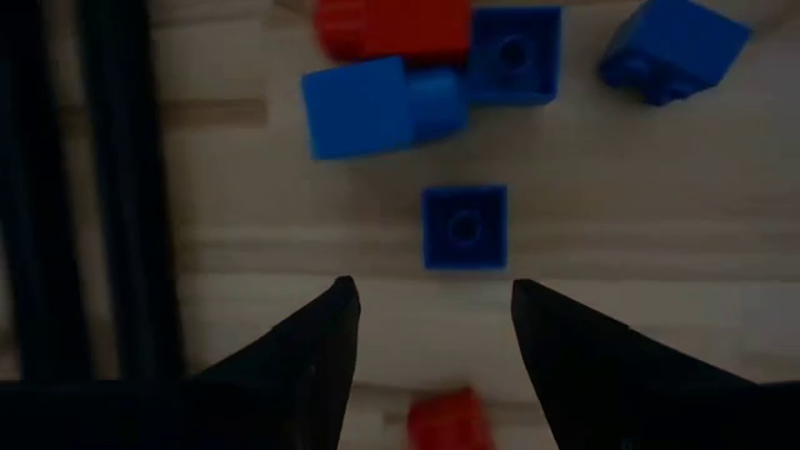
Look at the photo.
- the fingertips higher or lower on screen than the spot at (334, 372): Higher
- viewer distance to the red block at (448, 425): 6.8 in
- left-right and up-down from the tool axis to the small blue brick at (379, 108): Left by 0.7 in / up by 1.8 in
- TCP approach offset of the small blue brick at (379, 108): 2.1 in
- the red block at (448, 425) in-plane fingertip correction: Right by 0.4 in / down by 3.2 in
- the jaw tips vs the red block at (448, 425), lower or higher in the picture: Higher
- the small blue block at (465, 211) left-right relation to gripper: Right
